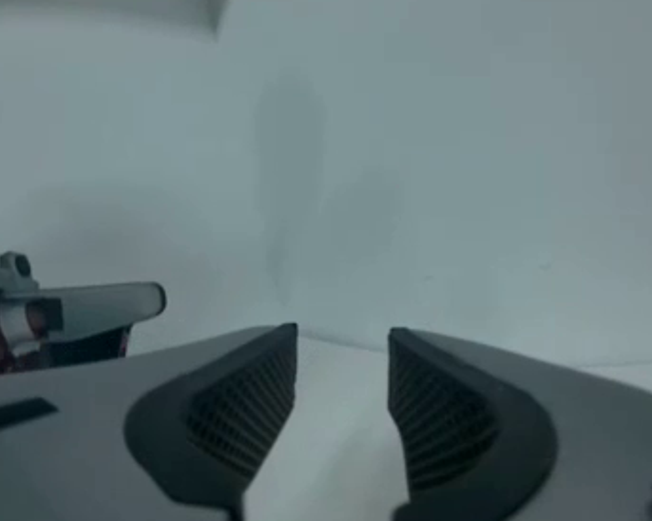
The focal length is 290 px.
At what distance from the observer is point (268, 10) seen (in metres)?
0.424

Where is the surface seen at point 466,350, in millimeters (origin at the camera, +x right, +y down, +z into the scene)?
(46, 32, 91)

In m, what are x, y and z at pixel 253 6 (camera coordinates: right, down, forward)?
(-0.165, -0.521, 0.444)

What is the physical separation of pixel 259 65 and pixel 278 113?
4.75 inches

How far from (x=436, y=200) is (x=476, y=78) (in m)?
0.171

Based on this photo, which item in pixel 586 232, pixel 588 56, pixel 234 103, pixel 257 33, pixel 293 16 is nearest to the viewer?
pixel 588 56

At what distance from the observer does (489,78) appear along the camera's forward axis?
265 mm

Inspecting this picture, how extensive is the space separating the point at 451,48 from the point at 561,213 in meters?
0.248

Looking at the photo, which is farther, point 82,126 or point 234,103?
point 234,103

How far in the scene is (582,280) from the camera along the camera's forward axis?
0.286 metres

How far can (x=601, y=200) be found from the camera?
0.241 meters

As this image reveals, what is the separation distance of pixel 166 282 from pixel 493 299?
1.838ft

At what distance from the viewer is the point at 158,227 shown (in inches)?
20.52

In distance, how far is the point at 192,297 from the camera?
57.5 centimetres

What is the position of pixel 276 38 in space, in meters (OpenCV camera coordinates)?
(-0.102, -0.416, 0.439)

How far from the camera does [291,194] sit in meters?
0.560

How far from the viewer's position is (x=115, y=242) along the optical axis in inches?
18.19

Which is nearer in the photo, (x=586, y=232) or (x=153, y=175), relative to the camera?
(x=586, y=232)

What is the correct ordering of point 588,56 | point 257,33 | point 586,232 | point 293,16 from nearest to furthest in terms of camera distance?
1. point 588,56
2. point 586,232
3. point 293,16
4. point 257,33

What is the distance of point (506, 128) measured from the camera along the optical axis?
279mm

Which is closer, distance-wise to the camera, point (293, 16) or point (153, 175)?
point (293, 16)

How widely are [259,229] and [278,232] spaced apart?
0.221 feet

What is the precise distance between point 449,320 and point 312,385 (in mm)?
265
